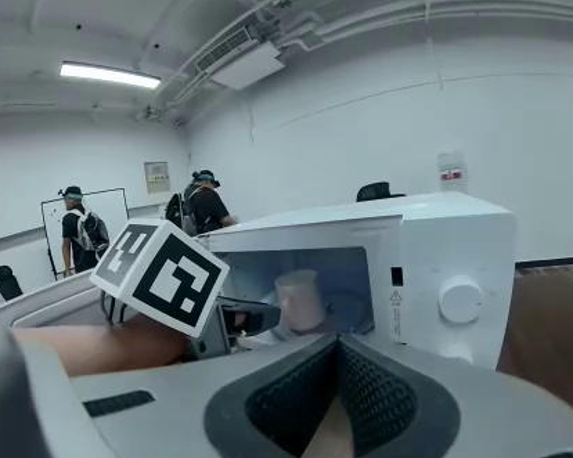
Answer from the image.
<question>The surface at (444,126) is how far from the camera (m)?</question>
<answer>1.62</answer>
<question>The cup seen at (299,299) is how far from the camera (m)?</question>
<answer>0.34</answer>
<question>The surface at (388,105) is how far from the camera (m)?</question>
<answer>1.94</answer>
